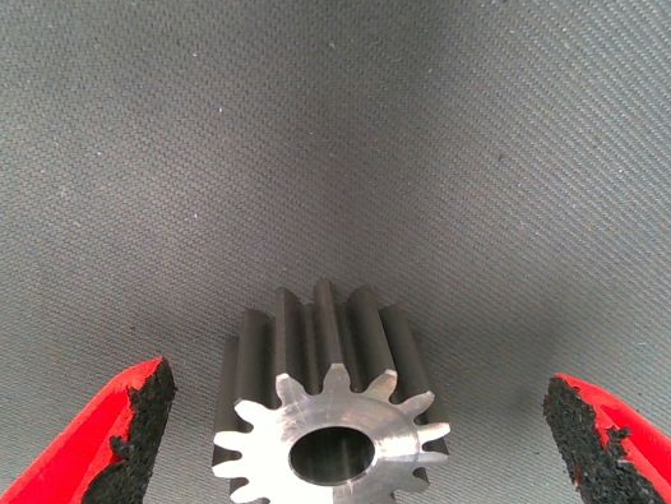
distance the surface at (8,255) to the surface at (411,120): 7.6 cm.
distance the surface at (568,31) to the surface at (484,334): 6.0 cm.
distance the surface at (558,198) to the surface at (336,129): 4.4 cm.
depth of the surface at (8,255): 8.7 cm.
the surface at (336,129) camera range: 8.3 cm.
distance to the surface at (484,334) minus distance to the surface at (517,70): 2.6 cm.
